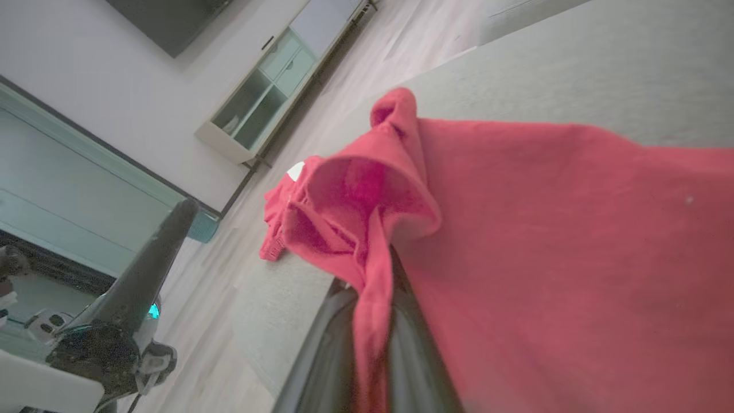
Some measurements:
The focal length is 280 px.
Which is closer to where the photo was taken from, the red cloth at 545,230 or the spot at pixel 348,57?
In the depth comparison of the red cloth at 545,230 and the spot at pixel 348,57, the closer one is the red cloth at 545,230.
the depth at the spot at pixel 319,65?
Measured from the camera, the spot at pixel 319,65 is 2.31 metres away.
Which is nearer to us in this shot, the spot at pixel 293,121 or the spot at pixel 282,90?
In the comparison between the spot at pixel 293,121 and the spot at pixel 282,90, the closer to the camera is the spot at pixel 282,90.
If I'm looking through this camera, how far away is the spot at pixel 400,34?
The range from the camera to the spot at pixel 400,34 is 1.90 metres.
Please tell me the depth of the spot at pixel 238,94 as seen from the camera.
The spot at pixel 238,94 sits 2.13 metres from the camera.
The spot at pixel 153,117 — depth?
The spot at pixel 153,117 has a depth from the camera of 2.04 metres.
